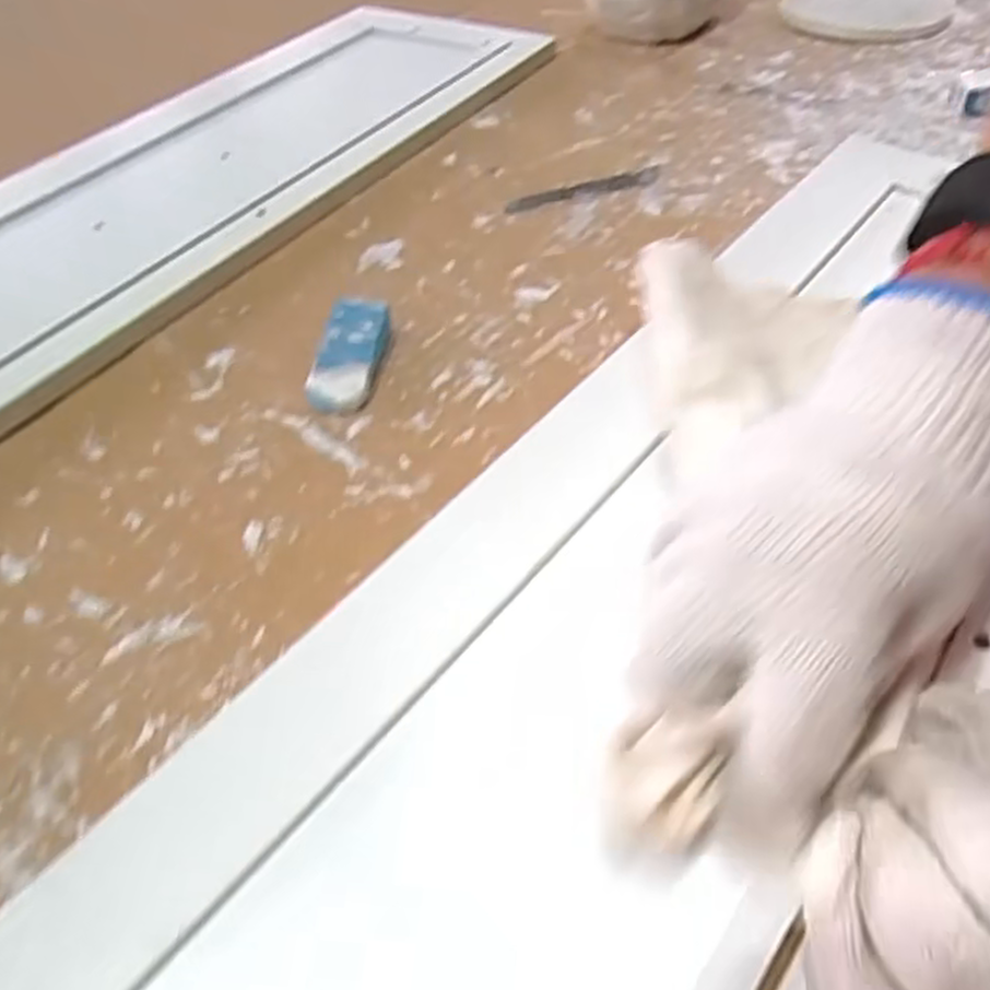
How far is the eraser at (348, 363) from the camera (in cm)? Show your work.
Opposite edges: (370, 300), (330, 413)
Real span: about 5.1 cm
Apparent span = sqrt((370 - 330)^2 + (413 - 300)^2) = 120 px
Focal length: about 850 px
Depth = focal length * real span / apparent span = 850 * 5.1 / 120 = 36.1 cm
